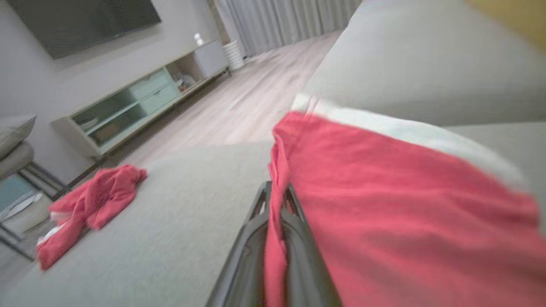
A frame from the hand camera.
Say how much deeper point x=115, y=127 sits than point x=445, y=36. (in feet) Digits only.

4.7

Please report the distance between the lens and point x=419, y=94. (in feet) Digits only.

1.4

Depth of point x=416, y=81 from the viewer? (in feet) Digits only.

1.4

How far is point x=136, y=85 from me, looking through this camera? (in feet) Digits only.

6.1

